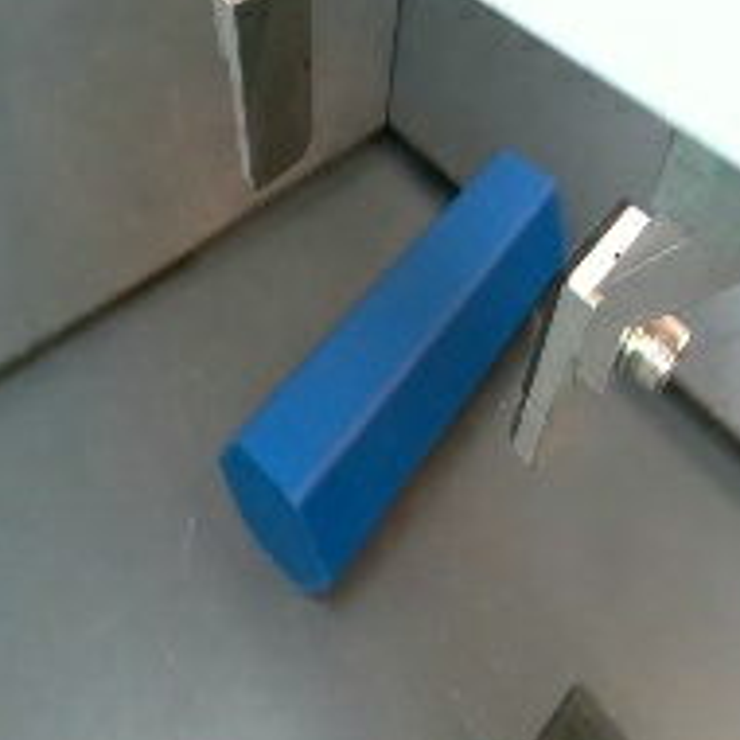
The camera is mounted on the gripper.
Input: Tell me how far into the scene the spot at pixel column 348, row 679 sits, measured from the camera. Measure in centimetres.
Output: Roughly 19.1 centimetres.
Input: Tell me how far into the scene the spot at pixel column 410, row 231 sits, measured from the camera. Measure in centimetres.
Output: Roughly 29.7 centimetres.
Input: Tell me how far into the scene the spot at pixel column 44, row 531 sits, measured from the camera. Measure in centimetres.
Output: Roughly 21.0 centimetres.
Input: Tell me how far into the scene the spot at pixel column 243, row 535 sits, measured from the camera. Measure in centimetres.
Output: Roughly 21.4 centimetres.
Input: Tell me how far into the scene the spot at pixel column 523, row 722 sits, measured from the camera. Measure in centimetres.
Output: Roughly 18.8 centimetres.
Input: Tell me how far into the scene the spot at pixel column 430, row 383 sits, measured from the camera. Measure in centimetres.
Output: Roughly 20.5 centimetres.
